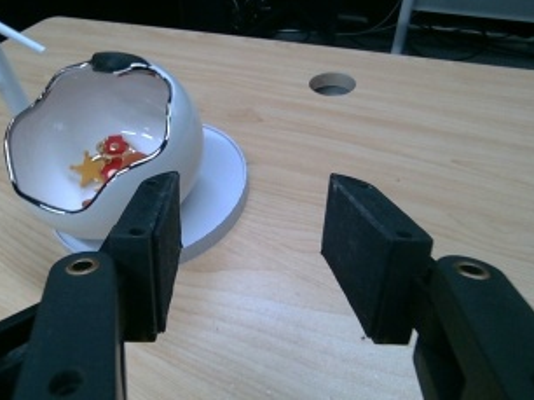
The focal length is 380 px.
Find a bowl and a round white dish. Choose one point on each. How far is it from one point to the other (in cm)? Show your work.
Bowl: at (180, 142), depth ≈ 23.2 cm
Round white dish: at (224, 186), depth ≈ 30.4 cm
Difference across the image ≈ 3.7 cm
Depth difference = 30.4 - 23.2 = 7.2 cm
Straight-line distance = √(difference across the image² + depth difference²) = √(3.7² + 7.2²) = 8.1 cm
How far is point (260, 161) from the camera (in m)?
0.34
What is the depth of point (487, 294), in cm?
6.1
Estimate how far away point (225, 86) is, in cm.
43.8
